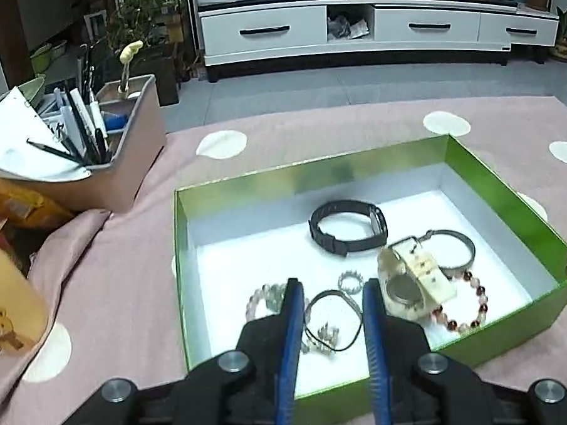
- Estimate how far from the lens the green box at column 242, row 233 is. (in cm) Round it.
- 36 centimeters
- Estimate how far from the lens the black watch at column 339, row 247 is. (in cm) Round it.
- 34 centimeters
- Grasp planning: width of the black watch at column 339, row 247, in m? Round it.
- 0.07 meters
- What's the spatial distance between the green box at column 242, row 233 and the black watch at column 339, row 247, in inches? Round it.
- 4 inches
